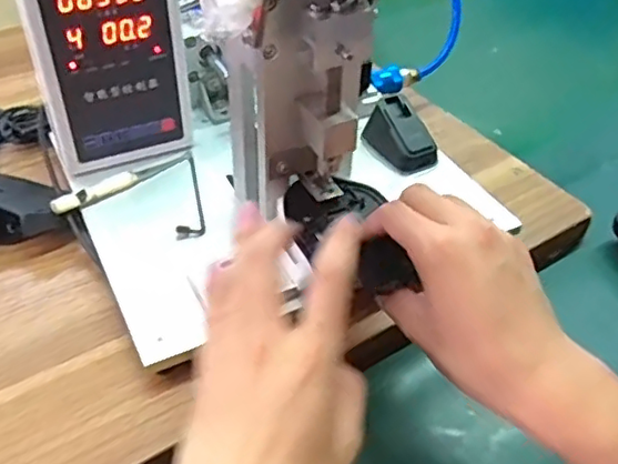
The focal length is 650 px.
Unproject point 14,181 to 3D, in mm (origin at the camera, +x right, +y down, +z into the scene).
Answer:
(-245, -42, 545)

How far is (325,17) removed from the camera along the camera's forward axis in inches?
14.11

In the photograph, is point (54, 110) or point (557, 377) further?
point (54, 110)

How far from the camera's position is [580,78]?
1283 mm

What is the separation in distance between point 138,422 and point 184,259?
4.65 inches

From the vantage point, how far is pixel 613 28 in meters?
1.189

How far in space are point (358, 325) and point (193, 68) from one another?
0.947 ft

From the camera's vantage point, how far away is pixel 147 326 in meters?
0.422

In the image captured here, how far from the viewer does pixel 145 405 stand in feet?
1.337

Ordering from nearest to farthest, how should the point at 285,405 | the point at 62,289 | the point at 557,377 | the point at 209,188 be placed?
the point at 285,405 → the point at 557,377 → the point at 62,289 → the point at 209,188

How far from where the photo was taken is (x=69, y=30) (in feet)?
1.505

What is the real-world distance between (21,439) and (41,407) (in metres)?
0.021

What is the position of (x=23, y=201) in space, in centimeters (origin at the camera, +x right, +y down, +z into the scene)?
(-21.8, -2.3, 50.1)

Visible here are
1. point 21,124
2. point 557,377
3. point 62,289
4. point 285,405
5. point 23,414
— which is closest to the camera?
point 285,405

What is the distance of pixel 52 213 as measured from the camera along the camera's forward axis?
492mm

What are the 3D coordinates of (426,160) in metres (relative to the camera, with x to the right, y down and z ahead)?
(0.098, -0.060, 0.547)

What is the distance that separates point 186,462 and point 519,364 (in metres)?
0.170

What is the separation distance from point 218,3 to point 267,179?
12.9 centimetres

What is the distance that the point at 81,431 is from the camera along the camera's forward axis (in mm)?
395

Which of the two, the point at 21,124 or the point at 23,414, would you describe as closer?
the point at 23,414

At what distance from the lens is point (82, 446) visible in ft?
1.274

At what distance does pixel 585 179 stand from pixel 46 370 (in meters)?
0.538
